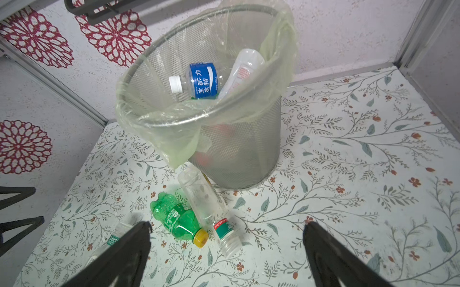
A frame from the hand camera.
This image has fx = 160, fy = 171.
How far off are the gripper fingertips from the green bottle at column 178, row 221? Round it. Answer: Approx. 30 centimeters.
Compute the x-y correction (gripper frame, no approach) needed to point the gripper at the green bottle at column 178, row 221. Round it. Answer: Left by 10 centimeters and down by 22 centimeters.
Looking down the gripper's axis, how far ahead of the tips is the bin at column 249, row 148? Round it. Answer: Approx. 16 centimeters.
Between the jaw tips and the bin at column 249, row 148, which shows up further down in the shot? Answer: The jaw tips.
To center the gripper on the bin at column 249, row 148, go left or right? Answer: Right.
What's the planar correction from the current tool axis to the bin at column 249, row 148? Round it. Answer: Right by 4 centimeters and down by 4 centimeters.
